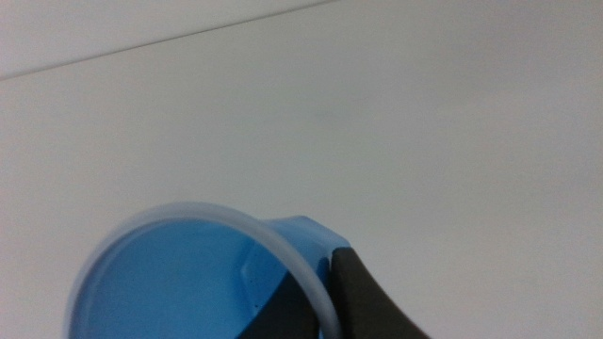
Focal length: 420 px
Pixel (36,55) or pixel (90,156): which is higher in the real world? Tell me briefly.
It's pixel (36,55).

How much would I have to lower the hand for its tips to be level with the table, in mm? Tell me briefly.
The drop is 167 mm.

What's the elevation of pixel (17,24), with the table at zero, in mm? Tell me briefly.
It's 65 mm up.

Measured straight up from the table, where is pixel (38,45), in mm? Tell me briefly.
Its height is 36 mm.

